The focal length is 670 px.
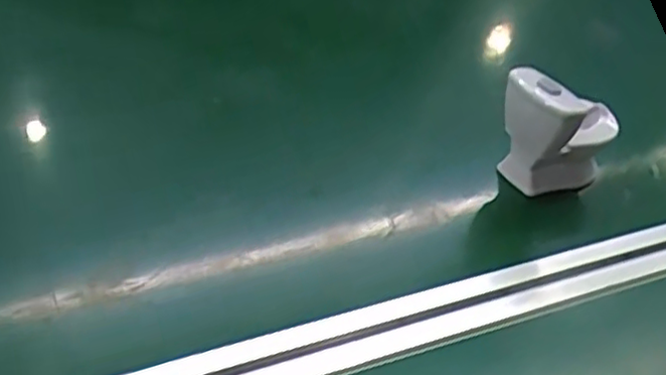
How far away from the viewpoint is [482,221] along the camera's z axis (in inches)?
22.66

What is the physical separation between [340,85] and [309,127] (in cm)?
9.1

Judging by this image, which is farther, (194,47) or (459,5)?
(459,5)

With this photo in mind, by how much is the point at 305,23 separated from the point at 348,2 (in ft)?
0.242

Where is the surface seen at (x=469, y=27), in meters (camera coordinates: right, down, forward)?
(0.244, -0.286, 1.206)

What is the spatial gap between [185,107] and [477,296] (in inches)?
26.09

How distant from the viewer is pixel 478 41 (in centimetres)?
128.5

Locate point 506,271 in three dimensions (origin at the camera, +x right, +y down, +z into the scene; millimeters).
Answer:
(123, 60, 477)

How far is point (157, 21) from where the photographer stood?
0.800 meters

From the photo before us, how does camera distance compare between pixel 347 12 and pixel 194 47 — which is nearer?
pixel 194 47

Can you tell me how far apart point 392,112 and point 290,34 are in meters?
0.329

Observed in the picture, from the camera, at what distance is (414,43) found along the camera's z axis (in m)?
1.148

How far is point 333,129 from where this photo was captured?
1221 mm

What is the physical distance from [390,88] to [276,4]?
30.2 cm

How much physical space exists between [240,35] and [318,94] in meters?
0.217

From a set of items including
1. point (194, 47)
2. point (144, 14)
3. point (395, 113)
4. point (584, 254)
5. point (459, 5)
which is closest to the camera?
point (584, 254)

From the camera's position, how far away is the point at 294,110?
1.126m

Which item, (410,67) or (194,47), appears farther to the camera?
(410,67)

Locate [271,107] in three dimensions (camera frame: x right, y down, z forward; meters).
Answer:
(-0.102, -0.131, 1.105)

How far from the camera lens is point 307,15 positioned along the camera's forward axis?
3.310ft

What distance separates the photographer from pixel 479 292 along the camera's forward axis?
0.471 m

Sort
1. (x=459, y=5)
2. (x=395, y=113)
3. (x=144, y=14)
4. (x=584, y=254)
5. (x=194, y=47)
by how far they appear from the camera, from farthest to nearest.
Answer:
(x=395, y=113)
(x=459, y=5)
(x=194, y=47)
(x=144, y=14)
(x=584, y=254)

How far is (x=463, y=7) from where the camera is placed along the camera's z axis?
45.23 inches
